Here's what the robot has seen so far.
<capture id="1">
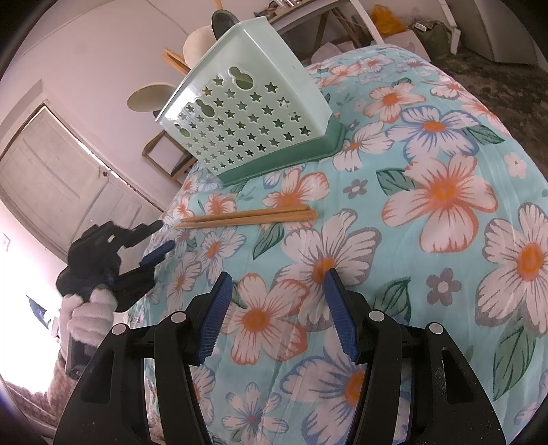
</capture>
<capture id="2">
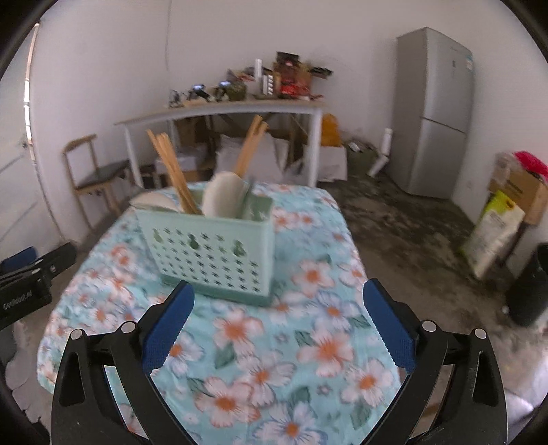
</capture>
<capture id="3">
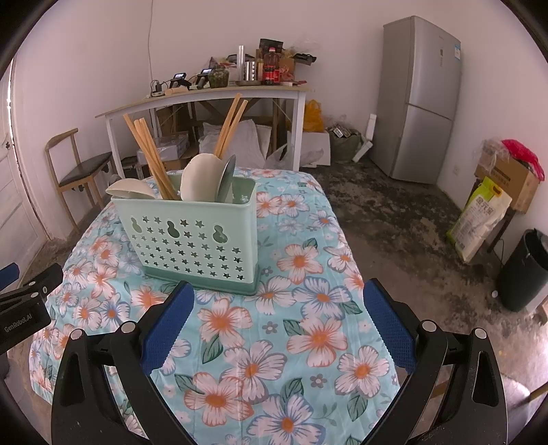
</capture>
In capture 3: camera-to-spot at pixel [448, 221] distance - 128.0 cm
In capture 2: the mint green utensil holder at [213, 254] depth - 24.0 cm
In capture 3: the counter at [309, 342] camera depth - 21.5 cm
